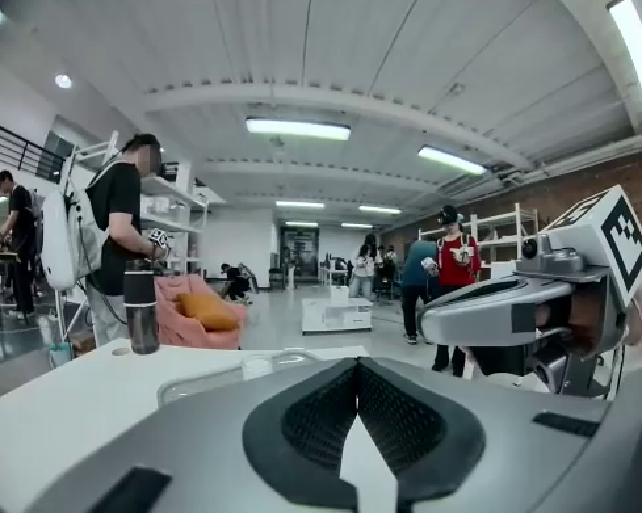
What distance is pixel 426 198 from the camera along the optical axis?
4.654 m

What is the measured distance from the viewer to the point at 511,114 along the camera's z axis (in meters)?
1.458

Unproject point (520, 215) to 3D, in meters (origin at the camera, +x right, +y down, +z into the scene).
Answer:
(3.078, -0.663, 2.134)

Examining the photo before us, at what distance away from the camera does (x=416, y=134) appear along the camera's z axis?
2398 mm

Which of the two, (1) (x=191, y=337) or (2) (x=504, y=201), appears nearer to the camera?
(1) (x=191, y=337)

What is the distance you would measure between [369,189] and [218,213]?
14.637 ft

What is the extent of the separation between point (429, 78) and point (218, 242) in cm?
619.5

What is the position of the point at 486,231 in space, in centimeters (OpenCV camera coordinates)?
(345.8, -54.6, 329.2)

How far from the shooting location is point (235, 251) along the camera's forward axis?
5.835m

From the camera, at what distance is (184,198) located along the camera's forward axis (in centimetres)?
247.0

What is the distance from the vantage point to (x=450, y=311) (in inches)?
4.46

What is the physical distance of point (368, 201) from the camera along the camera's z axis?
16.870ft

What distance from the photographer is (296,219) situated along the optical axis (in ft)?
17.913

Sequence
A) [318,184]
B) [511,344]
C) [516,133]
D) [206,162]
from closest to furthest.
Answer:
[511,344] < [516,133] < [206,162] < [318,184]

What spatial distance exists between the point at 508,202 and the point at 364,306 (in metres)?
3.483

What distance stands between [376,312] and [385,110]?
3.463 m

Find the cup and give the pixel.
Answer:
(257,366)

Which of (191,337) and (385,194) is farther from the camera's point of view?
(385,194)
